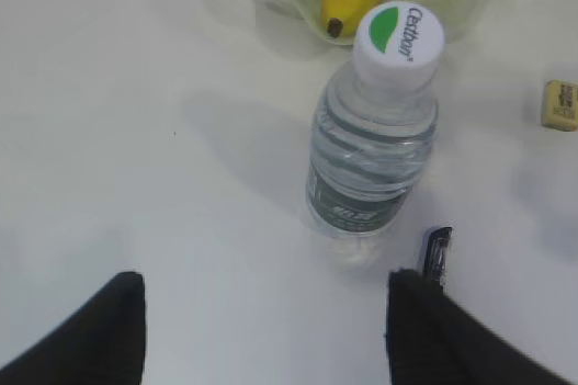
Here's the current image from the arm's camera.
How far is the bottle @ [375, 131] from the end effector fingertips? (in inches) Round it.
5 inches
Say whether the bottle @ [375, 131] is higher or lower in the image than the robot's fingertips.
higher
